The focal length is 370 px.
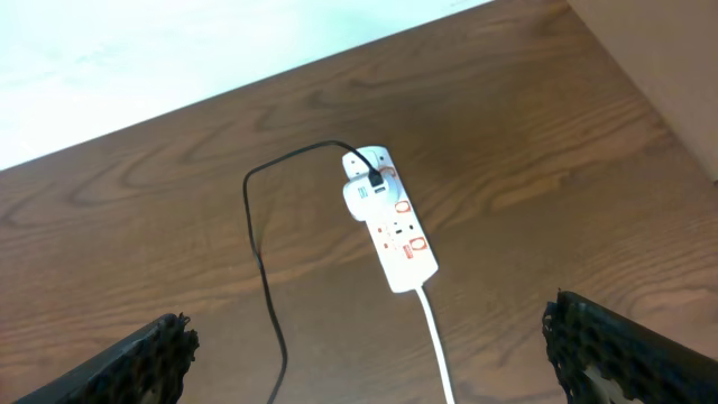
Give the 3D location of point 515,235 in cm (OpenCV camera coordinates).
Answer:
(20.9, 4.6, 47.4)

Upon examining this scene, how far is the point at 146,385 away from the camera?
0.075m

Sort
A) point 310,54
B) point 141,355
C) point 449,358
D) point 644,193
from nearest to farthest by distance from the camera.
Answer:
point 141,355 < point 449,358 < point 644,193 < point 310,54

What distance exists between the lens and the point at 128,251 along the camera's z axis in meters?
0.536

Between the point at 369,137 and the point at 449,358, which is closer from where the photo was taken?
the point at 449,358

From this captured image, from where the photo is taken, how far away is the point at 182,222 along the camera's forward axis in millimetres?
543

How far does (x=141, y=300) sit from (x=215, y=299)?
0.363 feet

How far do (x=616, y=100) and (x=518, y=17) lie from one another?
0.683 feet

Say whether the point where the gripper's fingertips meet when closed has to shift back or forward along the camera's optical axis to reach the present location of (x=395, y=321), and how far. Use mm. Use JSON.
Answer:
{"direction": "forward", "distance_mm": 359}

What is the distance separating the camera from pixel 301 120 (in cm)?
58.3

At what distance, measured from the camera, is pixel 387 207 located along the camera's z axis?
0.466m

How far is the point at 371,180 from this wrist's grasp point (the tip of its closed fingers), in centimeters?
37.5

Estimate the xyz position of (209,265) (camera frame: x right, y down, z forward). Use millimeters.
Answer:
(-206, 92, 512)

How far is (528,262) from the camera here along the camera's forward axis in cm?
46.0

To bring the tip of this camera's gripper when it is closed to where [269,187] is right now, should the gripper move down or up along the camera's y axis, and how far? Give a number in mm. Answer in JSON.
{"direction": "up", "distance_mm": 53}

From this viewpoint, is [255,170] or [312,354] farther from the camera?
[255,170]

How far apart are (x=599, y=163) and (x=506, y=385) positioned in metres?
0.319

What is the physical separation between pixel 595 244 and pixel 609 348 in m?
0.463

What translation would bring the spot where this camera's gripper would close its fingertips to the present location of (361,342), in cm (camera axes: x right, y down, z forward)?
(0.8, 14.2, 35.5)

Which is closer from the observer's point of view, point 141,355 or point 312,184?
point 141,355

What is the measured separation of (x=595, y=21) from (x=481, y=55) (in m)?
0.182

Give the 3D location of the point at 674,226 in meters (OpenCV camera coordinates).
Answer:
(0.402, 0.033, 0.453)

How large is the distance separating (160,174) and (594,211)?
24.99 inches

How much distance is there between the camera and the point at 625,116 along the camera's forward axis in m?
0.516

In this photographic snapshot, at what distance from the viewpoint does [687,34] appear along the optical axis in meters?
0.459

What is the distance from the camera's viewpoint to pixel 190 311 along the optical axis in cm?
49.2

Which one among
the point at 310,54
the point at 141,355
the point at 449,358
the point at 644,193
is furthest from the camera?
the point at 310,54
